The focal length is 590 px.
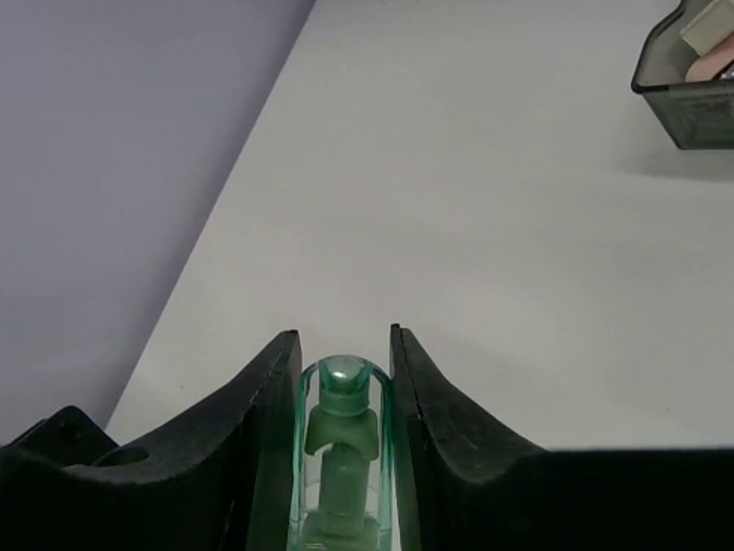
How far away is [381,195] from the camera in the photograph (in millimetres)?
479

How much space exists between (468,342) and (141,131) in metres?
0.43

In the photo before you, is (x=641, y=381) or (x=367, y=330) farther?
(x=367, y=330)

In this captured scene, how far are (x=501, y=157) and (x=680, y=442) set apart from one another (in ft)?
0.71

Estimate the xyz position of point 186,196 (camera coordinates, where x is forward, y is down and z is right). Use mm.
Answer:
(661, -88, -202)

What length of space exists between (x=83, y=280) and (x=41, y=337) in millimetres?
69

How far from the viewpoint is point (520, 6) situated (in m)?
0.46

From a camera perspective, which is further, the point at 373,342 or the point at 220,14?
the point at 220,14

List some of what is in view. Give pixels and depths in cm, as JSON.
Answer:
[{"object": "mint green marker", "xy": [339, 535], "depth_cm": 14.3}, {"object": "white worktop", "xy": [484, 205], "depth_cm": 40.5}, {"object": "dark grey bin", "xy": [731, 119], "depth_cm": 28.1}]

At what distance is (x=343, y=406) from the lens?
0.14 m

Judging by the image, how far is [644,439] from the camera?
284 mm

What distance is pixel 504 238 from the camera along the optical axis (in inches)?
15.12

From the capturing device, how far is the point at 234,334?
1.769ft

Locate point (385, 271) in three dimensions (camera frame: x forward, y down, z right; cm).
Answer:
(44.3, -0.3, 1.4)

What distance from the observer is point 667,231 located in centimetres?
31.6

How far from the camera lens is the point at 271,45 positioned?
2.247 ft

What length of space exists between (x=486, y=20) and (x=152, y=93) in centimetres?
34.7

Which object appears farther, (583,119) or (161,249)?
(161,249)
